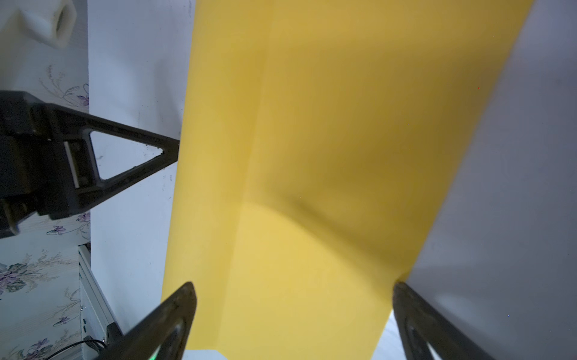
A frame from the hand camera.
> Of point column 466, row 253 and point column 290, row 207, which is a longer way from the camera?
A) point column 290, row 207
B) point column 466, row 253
A)
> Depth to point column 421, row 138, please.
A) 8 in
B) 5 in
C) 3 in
C)
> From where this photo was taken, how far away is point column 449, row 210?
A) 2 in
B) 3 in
B)
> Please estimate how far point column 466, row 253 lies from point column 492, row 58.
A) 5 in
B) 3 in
B)
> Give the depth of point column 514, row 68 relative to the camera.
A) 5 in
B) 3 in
B)
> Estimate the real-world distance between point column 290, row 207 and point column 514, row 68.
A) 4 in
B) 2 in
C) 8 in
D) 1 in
A)
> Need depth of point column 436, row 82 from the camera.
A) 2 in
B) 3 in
B)
